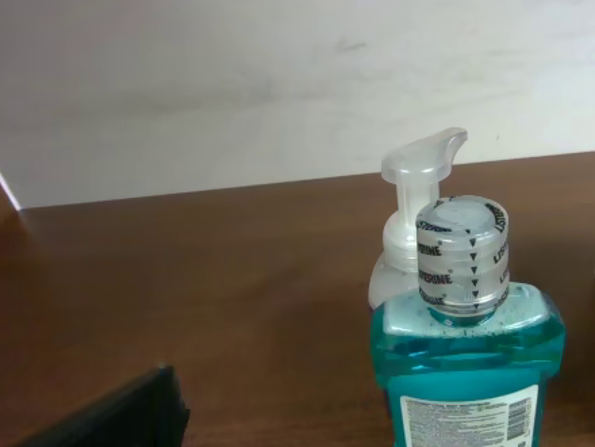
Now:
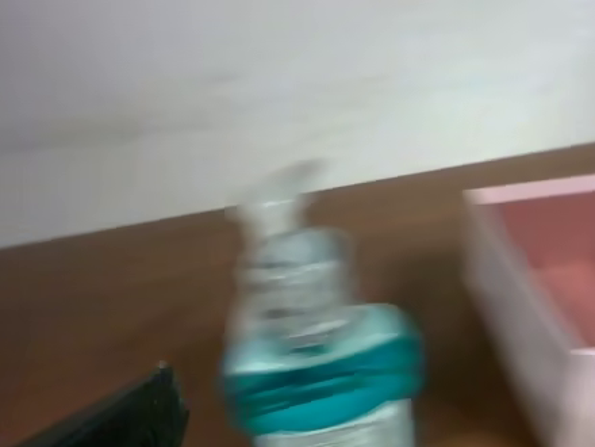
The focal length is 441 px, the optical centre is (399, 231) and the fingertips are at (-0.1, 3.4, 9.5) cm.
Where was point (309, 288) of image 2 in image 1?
[476, 257]
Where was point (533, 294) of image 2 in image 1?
out of view
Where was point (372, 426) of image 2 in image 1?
[509, 406]
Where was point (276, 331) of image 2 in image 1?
[433, 295]
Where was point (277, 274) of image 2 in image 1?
[447, 237]
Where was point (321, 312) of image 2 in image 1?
[481, 283]
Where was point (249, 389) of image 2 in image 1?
[398, 348]
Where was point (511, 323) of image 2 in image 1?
out of view
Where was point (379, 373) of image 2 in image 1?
[529, 354]
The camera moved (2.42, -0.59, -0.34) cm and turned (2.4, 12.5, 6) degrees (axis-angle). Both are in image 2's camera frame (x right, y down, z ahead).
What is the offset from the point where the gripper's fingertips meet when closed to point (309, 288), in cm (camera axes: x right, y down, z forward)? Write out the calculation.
In image 1: (476, 257)
Lens distortion: small
Without the rotation = (476, 257) rotated by (-2.4, -12.5, -6) degrees = (382, 272)
Shift in x = 382 - 309 = 73 px
Pixels from centre = 382 - 399 = -17 px
Depth = (focal length * move right - pixels from centre * move ahead) / shift = (441 * 2.42 - (-17) * (-0.34)) / 73 = (1067.22 - 5.78) / 73 = 1061.44 / 73 = 14.5 cm
Right of the camera = (x - centre x) * depth / focal length = (309 - 399) * 14.5 / 441 = -3.0 cm
Down from the camera = (y - centre y) * depth / focal length = (288 - 231) * 14.5 / 441 = 1.9 cm
From the fingertips = (right, down, depth) - fingertips = (-3.0, 1.9, 14.5) - (-0.1, 3.4, 9.5) = (-2.9, -1.5, 5.0) cm
Between the fingers? no
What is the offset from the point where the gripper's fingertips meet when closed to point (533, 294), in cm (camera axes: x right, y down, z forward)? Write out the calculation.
In image 1: out of view, so can't triangulate
Depth ~ 24.6 cm
Right of the camera = (x - centre x) * depth / focal length = (533 - 399) * 24.6 / 441 = 7.5 cm
Down from the camera = (y - centre y) * depth / focal length = (294 - 231) * 24.6 / 441 = 3.5 cm
From the fingertips = (right, down, depth) - fingertips = (7.5, 3.5, 24.6) - (-0.1, 3.4, 9.5) = (7.6, 0.1, 15.1) cm
Between the fingers? no
